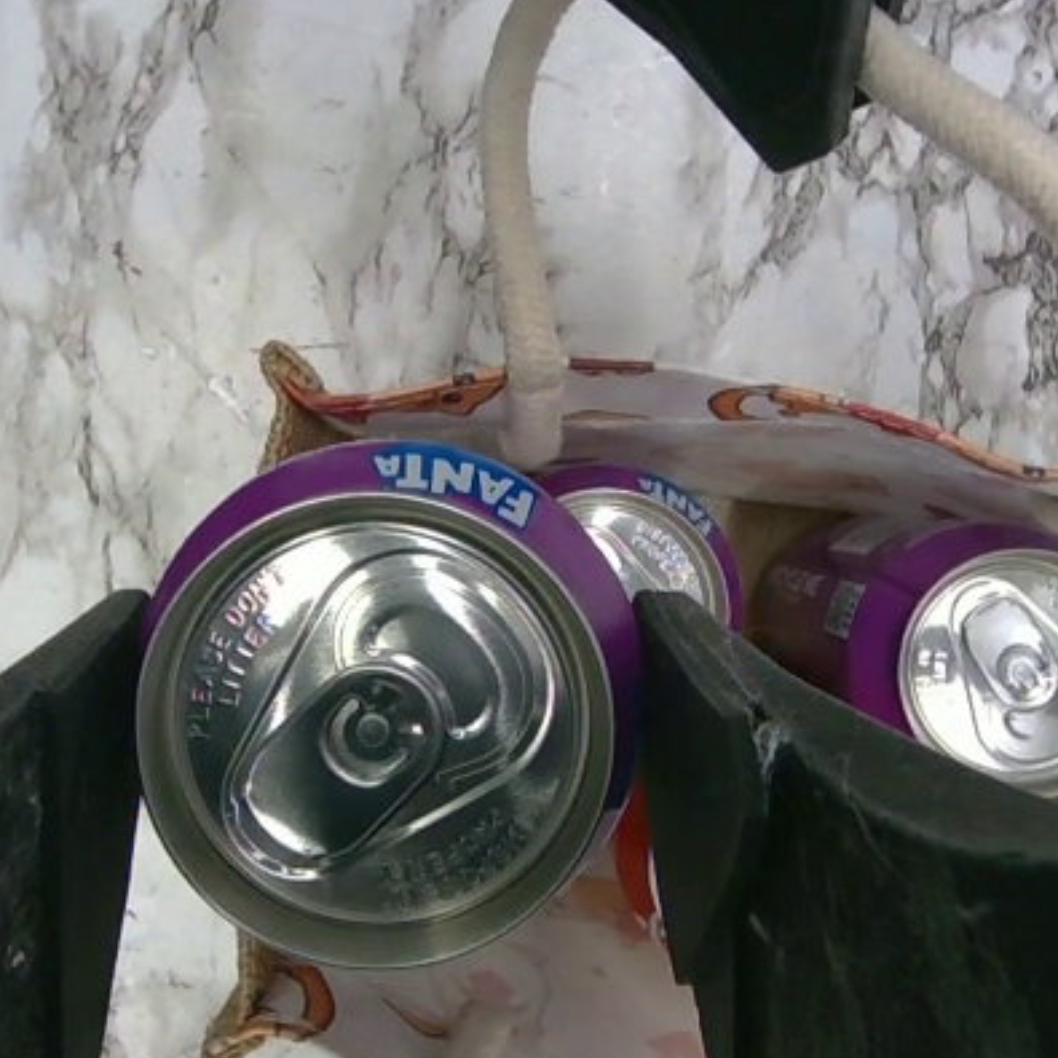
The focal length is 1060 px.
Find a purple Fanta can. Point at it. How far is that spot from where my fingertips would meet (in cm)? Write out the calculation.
Where the fingertips would meet: pixel (398, 608), depth ≈ 14.9 cm
Purple Fanta can: pixel (392, 676), depth ≈ 11.7 cm
Forward = object depth − fingertip depth = 11.7 − 14.9 = -3.2 cm
Right of the fingertips ≈ 0.1 cm
Down from the fingertips ≈ 0.4 cm
Total distance = √(forward² + right² + down²) = √((-3.2)² + 0.1² + 0.4²) = 3.2 cm
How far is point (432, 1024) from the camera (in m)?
0.213
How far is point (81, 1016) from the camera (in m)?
0.107
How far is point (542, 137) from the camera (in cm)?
35.0
